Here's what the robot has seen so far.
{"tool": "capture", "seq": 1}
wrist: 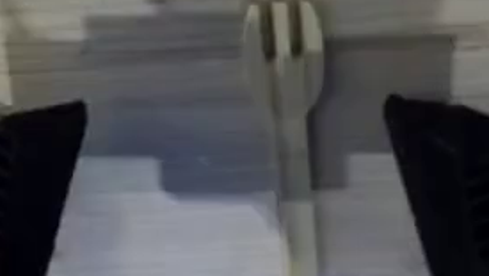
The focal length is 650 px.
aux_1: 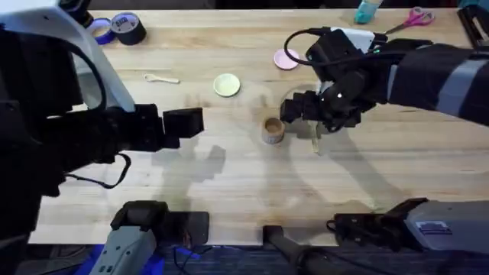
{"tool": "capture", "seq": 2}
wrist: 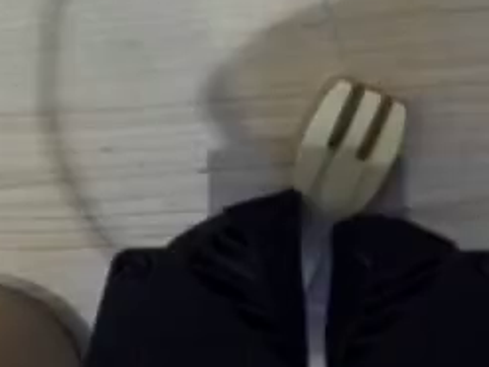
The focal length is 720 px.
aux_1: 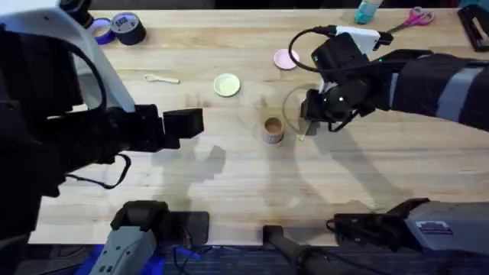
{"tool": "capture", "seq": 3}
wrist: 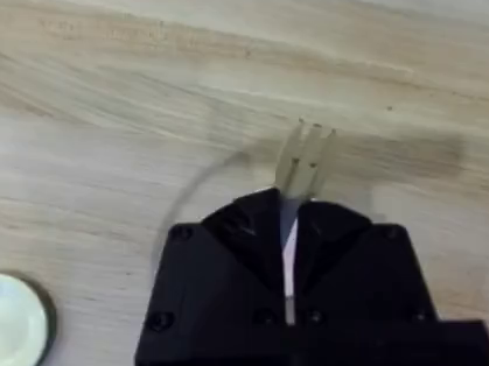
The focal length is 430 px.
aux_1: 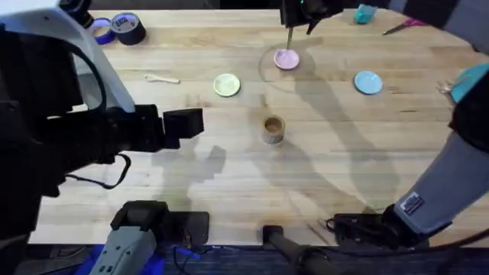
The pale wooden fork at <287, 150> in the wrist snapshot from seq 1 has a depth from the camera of 9 in.
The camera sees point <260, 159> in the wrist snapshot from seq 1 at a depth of 9 in.
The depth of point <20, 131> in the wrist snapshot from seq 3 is 13 in.
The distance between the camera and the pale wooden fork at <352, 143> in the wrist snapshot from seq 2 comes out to 8 in.
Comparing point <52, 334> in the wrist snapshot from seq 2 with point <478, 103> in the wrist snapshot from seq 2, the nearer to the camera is point <478, 103> in the wrist snapshot from seq 2.
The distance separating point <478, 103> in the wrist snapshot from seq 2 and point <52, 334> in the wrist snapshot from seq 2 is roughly 6 in.
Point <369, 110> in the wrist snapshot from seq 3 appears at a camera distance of 13 in.
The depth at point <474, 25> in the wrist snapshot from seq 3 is 13 in.
